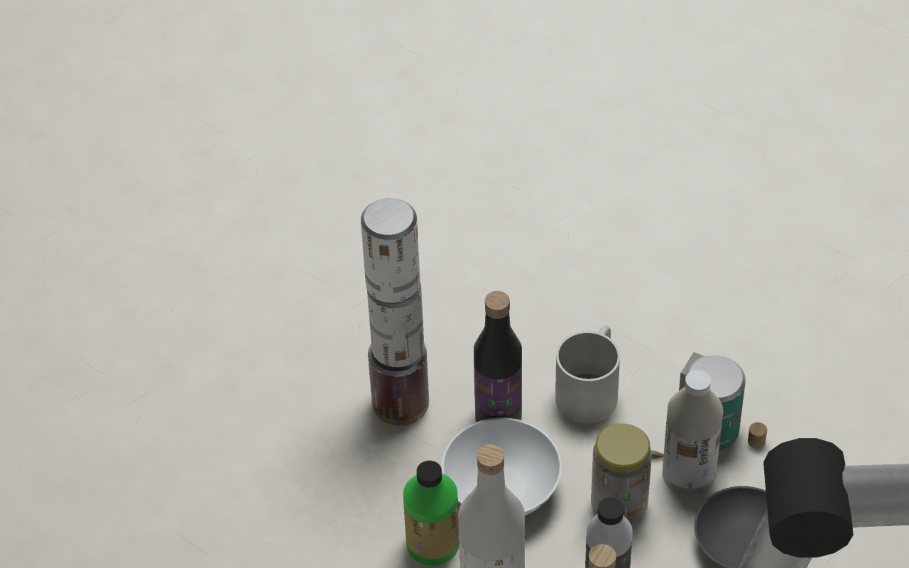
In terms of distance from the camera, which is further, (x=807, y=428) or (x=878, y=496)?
(x=807, y=428)

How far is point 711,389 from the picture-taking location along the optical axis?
275.7cm

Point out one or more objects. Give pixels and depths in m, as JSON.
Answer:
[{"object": "bottle", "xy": [431, 515], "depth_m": 2.649}, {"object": "bowl", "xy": [522, 459], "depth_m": 2.817}]

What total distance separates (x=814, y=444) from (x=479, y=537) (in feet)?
1.485

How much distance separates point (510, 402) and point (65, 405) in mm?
580

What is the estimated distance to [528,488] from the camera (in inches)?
110.06

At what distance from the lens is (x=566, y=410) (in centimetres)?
286.1

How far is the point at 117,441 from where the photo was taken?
2.861 metres

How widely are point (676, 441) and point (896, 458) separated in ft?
1.002

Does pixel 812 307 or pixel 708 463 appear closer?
pixel 708 463

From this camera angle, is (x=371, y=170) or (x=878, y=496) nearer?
(x=878, y=496)

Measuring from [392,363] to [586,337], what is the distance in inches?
10.15

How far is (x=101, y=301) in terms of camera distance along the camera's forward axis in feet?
9.894

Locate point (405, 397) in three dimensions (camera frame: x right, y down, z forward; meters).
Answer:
(-0.062, 0.142, 2.820)

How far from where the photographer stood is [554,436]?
2852mm

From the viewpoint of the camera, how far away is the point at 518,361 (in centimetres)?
276.1

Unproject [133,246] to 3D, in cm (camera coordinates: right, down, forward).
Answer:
(-44.0, -5.1, 307.9)

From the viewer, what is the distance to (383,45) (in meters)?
3.330
